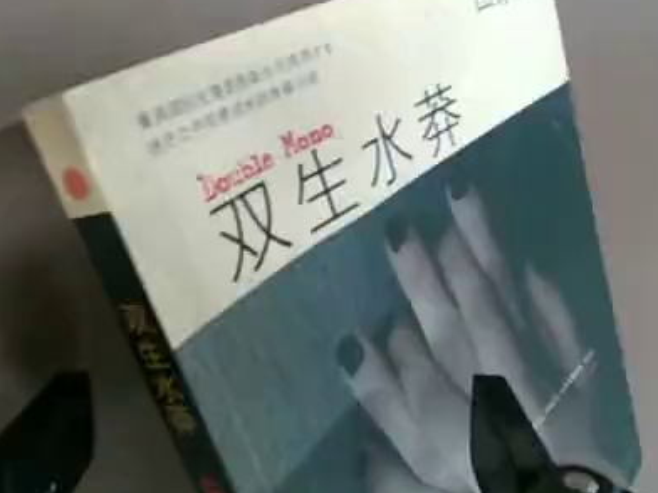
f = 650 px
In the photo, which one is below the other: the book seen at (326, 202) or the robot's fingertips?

The robot's fingertips

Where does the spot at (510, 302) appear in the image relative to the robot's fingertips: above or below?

Above

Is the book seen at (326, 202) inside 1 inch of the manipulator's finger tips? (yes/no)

No

